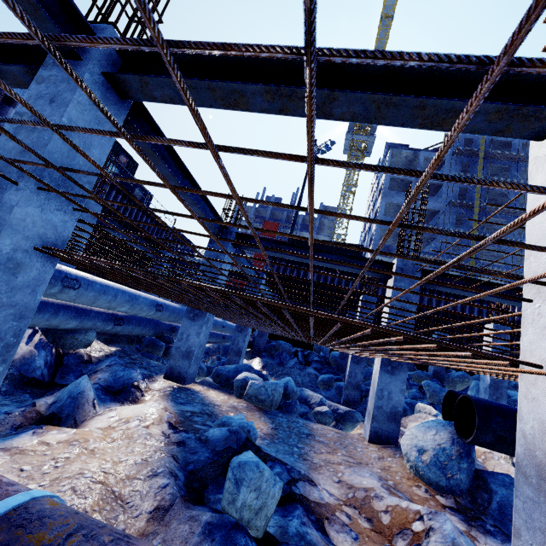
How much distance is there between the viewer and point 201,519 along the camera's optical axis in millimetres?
2293

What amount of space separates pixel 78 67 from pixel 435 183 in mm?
43463

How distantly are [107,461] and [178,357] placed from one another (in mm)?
3956

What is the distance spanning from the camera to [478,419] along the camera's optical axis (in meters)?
3.91

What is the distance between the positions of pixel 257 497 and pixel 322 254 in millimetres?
5839

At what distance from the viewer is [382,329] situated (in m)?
2.11

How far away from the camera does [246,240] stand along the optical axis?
7867 millimetres

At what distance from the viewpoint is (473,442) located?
396cm

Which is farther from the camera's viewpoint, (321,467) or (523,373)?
(321,467)

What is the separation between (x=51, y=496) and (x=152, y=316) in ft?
25.9

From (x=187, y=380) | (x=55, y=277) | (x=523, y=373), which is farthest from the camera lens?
(x=187, y=380)

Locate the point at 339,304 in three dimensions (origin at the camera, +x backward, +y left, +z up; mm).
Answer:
(-18969, -4594, -2164)

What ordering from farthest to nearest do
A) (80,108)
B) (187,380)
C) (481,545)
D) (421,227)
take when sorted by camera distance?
(187,380)
(481,545)
(80,108)
(421,227)

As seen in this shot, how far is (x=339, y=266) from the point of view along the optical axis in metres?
7.18

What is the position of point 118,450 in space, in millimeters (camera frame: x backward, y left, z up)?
(-3375, 1914, -2188)

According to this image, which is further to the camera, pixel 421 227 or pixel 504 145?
pixel 504 145

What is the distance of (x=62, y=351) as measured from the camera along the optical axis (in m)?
6.57

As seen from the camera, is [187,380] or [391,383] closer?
[391,383]

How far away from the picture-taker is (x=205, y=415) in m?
4.90

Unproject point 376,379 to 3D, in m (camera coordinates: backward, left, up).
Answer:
(-6.29, -2.39, -2.45)

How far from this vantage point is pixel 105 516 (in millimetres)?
2320

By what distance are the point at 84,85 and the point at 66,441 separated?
13.3 feet

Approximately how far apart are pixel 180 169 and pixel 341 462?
5.79 meters
